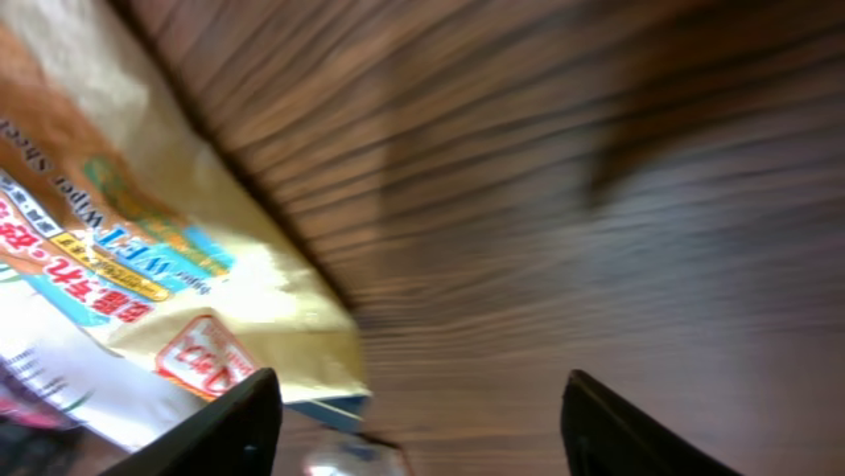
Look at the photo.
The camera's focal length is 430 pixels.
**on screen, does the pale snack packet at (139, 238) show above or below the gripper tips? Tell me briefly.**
The pale snack packet at (139, 238) appears above the gripper tips in the photo.

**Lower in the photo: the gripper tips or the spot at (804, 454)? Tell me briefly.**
The spot at (804, 454) is lower in the photo.

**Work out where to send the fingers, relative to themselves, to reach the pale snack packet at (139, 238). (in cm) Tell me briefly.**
Shift 9.1 centimeters to the left, 1.3 centimeters up and 5.3 centimeters forward.

